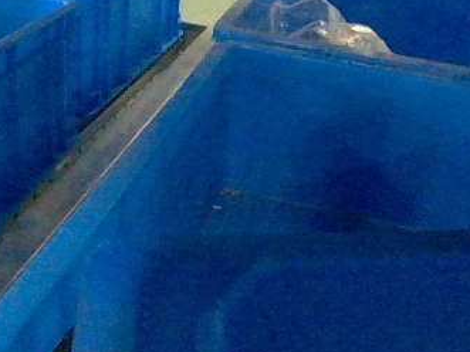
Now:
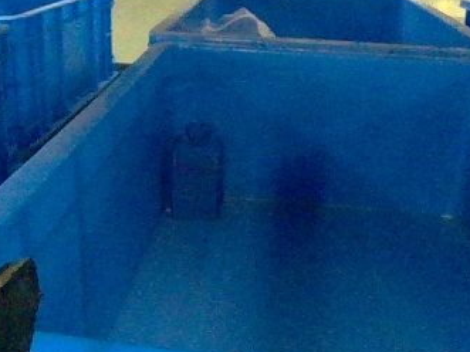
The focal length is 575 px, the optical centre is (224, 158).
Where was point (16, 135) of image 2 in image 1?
[76, 103]
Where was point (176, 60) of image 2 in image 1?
[239, 61]
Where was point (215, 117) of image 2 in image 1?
[271, 119]
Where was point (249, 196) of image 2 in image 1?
[295, 200]
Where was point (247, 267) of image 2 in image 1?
hidden
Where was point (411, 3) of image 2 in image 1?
out of view
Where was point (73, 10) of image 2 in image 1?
out of view
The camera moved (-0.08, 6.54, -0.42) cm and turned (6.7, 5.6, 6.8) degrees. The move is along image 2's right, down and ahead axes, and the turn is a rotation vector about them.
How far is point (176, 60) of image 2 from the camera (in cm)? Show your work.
Match in image 1: (239, 61)
Lens distortion: small
With the camera's turn undone = (239, 61) rotated by (-6.7, -5.6, -6.8) degrees = (175, 131)
Disparity in y = 131 - 60 = 71 px
Pixels from centre = 131 - 158 = -27 px
Depth = (focal length * move down - pixels from centre * move ahead) / disparity = (575 * 6.54 - (-27) * (-0.42)) / 71 = (3760.5 - 11.34) / 71 = 3749.16 / 71 = 52.8 cm
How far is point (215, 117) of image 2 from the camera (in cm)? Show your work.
Match in image 1: (271, 119)
Lens distortion: small
With the camera's turn undone = (271, 119) rotated by (-6.7, -5.6, -6.8) degrees = (214, 184)
Disparity in y = 184 - 117 = 67 px
Pixels from centre = 184 - 158 = 26 px
Depth = (focal length * move down - pixels from centre * move ahead) / disparity = (575 * 6.54 - 26 * (-0.42)) / 67 = (3760.5 - (-10.92)) / 67 = 3771.42 / 67 = 56.3 cm
